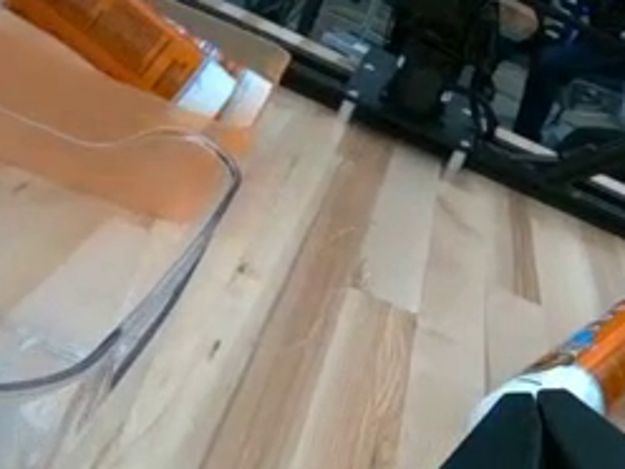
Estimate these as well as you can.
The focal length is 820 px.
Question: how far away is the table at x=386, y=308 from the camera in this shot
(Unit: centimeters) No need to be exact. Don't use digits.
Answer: forty-nine centimetres

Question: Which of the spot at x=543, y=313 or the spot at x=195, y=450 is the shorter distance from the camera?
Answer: the spot at x=195, y=450

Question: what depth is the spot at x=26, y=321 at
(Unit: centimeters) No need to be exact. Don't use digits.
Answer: thirty-seven centimetres

